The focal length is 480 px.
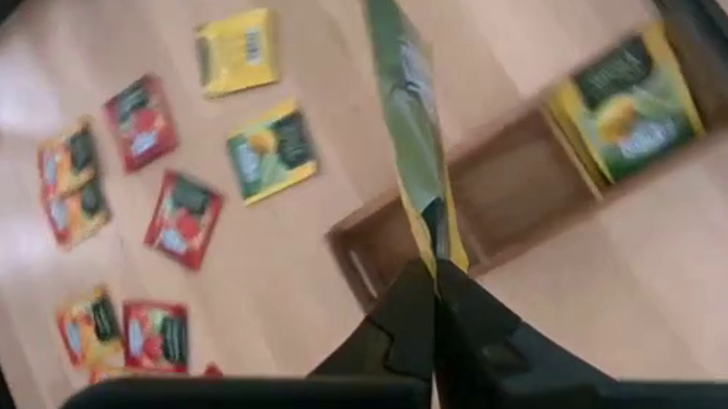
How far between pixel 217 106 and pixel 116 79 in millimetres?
126

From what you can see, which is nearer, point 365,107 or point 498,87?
point 498,87

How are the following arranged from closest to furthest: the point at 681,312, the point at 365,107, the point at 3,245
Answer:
the point at 681,312
the point at 365,107
the point at 3,245

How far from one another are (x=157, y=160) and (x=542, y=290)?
357 millimetres

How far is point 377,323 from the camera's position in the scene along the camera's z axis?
0.076m

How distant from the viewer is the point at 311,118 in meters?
0.392

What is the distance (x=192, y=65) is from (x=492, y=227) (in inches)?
11.96

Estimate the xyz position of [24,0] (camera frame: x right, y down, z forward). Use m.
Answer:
(-0.364, -0.218, 0.525)

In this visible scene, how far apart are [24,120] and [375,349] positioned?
59.7cm

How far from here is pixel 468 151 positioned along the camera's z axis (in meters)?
0.297

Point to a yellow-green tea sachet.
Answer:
[409,125]

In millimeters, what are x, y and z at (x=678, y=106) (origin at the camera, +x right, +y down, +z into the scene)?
(175, -54, 255)

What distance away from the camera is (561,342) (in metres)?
0.318

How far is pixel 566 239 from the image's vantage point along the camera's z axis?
0.317 meters

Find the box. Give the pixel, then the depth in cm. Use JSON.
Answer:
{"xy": [506, 201], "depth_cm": 32.6}

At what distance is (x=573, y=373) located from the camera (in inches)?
2.41

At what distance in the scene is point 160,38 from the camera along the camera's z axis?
17.84 inches

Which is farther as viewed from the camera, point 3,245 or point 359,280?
point 3,245

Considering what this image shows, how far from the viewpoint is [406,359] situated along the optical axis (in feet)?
0.213
